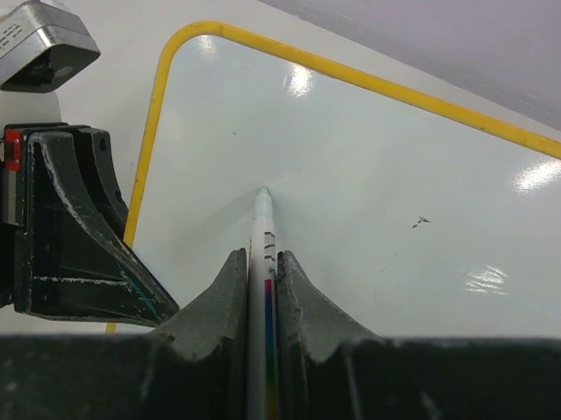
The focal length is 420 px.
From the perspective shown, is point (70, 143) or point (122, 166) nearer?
point (70, 143)

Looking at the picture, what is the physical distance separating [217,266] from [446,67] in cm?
45.0

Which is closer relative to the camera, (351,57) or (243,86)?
(243,86)

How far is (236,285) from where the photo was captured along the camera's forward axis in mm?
107

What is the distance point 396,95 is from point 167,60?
0.341ft

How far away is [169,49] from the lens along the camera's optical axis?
0.625ft

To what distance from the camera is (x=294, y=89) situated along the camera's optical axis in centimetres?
18.5

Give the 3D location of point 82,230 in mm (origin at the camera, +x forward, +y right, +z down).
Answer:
(217, -104, 11)

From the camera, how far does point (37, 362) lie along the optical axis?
33mm

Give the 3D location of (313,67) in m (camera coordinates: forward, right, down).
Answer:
(0.182, 0.014, -0.061)

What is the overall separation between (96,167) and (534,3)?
0.456 metres

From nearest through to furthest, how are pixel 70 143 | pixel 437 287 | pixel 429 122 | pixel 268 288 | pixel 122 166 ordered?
pixel 268 288, pixel 429 122, pixel 437 287, pixel 70 143, pixel 122 166

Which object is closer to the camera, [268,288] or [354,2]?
[268,288]

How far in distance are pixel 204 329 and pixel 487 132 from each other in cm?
14.9

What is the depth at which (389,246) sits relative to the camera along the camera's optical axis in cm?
19.6

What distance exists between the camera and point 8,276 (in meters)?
0.216

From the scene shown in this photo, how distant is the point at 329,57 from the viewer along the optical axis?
53.4cm

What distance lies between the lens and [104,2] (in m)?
0.540

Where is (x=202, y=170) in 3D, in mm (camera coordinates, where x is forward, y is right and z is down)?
(204, -38, -19)

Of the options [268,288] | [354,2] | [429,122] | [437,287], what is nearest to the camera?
[268,288]

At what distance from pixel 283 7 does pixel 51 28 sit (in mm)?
439

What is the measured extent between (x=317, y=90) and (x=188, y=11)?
1.449 feet

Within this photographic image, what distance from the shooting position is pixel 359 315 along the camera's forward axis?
205 millimetres
